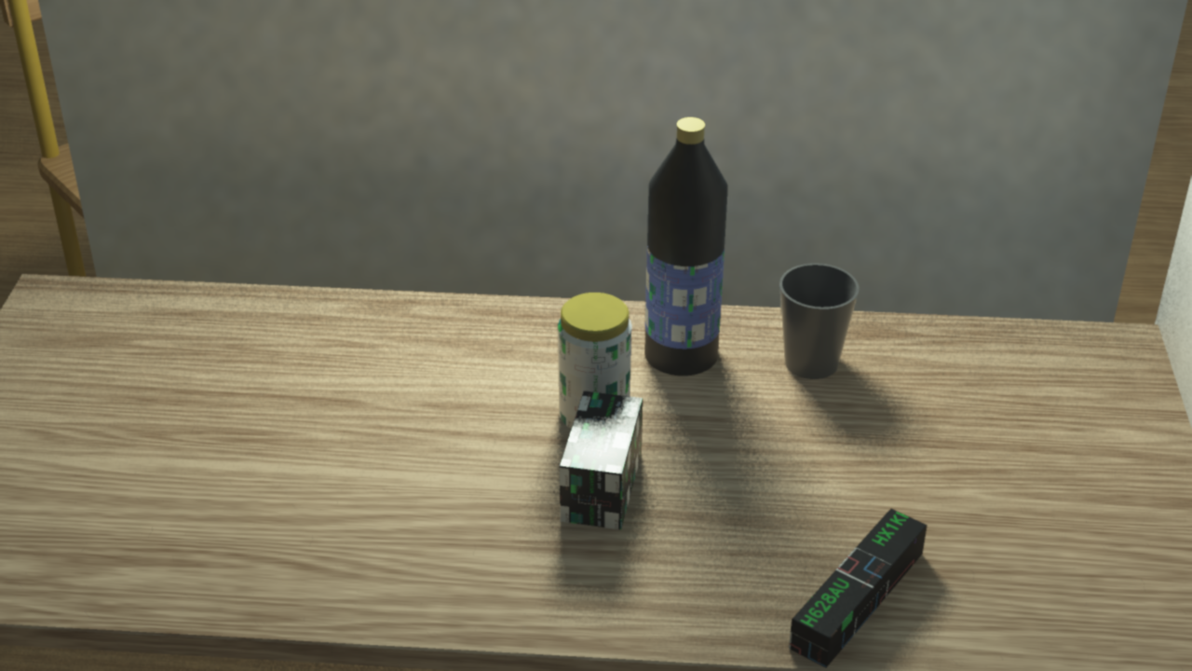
Given 9.6 feet, is the bottle at x=685, y=256 nearer the camera than that? (Y/N) Answer: Y
Tell me how far into the scene the box at x=601, y=460 sits, measured from the camera. Answer: Roughly 5.7 feet.
Q: distance between the jar at x=592, y=349 and the bottle at x=685, y=256? Answer: It's about 0.5 feet.
Tell me which of the jar at x=592, y=349 and the spot at pixel x=736, y=173 sits nearer to the lens. Answer: The jar at x=592, y=349 is closest.
